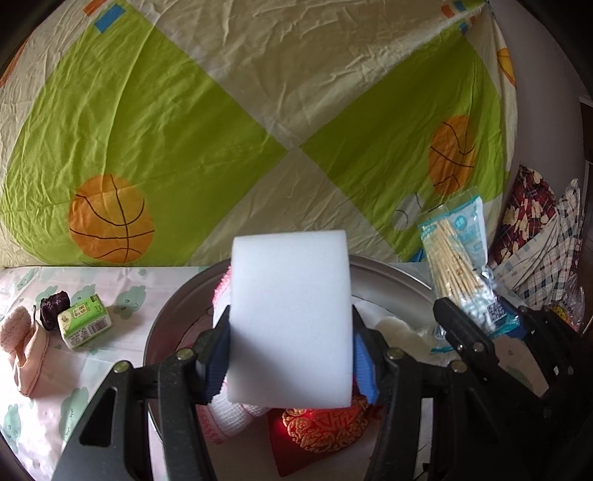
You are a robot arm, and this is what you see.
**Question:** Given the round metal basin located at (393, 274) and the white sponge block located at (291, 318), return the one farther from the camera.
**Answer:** As for the round metal basin located at (393, 274) and the white sponge block located at (291, 318), the farther away is the round metal basin.

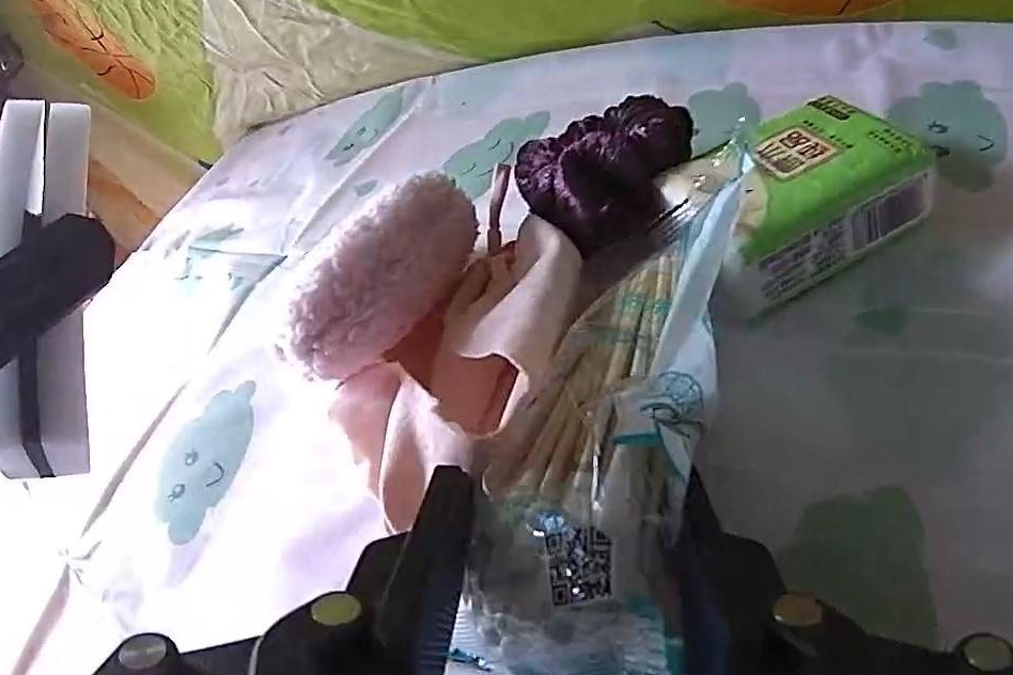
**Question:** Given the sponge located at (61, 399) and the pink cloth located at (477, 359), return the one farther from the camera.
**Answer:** As for the sponge located at (61, 399) and the pink cloth located at (477, 359), the farther away is the pink cloth.

